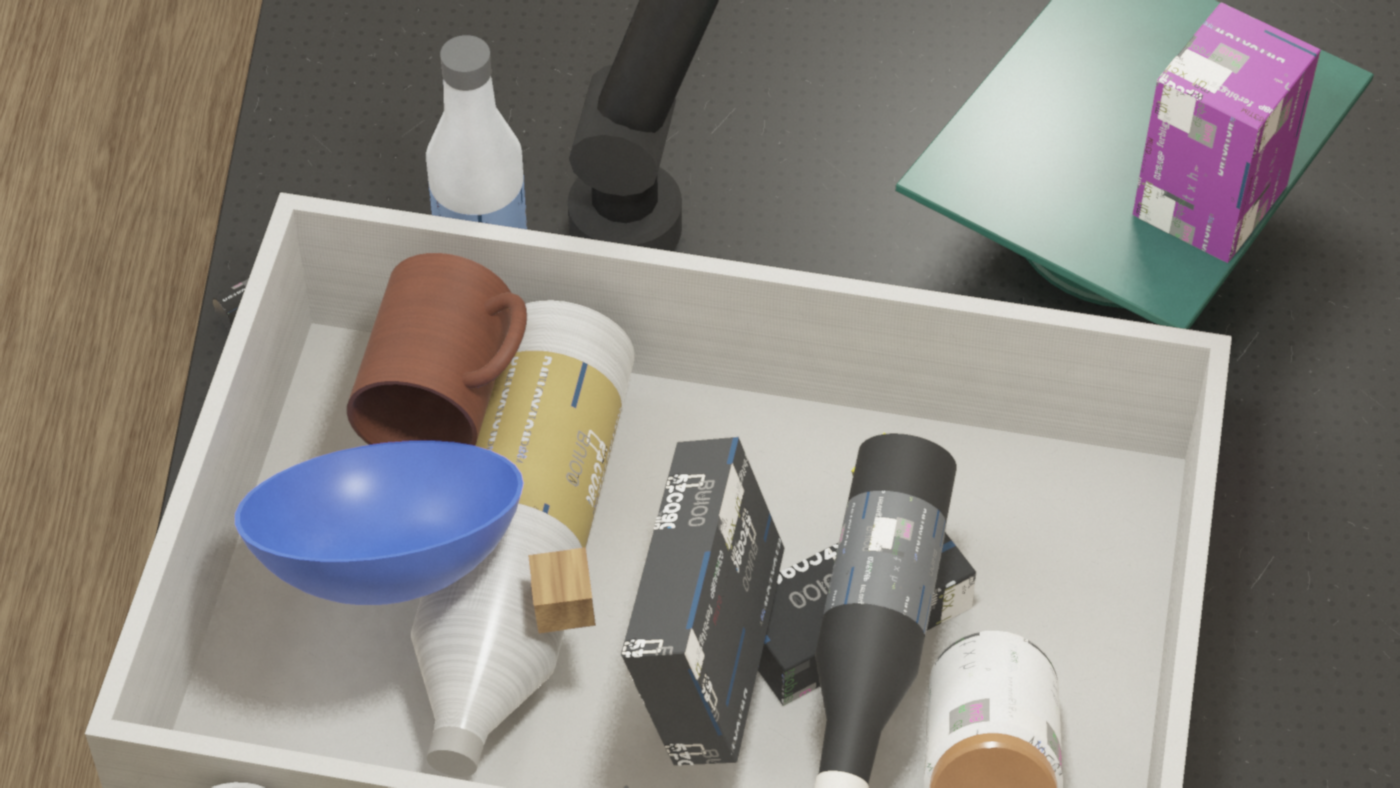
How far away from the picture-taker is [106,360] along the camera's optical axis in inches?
114.01

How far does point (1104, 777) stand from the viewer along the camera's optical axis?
1.782m

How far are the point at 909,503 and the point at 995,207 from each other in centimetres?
26.4

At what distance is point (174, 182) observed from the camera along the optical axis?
9.942 ft

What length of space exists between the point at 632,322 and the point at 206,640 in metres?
0.335

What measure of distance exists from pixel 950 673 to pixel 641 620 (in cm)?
19.1

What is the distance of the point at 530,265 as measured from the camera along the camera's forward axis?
1.889m

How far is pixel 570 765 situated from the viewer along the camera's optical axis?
70.28 inches

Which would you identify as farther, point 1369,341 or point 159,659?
point 1369,341

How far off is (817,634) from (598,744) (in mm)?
147

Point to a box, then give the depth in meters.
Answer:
[1224,131], 1.809 meters

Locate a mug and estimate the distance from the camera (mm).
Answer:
(436, 349), 1802 mm

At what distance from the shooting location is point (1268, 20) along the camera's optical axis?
7.065ft

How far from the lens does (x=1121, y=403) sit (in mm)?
1886

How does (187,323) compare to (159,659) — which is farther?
(187,323)

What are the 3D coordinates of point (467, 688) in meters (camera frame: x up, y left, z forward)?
(-0.171, 0.135, 1.740)

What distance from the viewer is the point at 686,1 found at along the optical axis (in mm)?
1813

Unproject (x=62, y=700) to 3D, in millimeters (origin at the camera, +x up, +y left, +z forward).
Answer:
(-273, 567, 2670)

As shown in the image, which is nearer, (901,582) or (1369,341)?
(901,582)
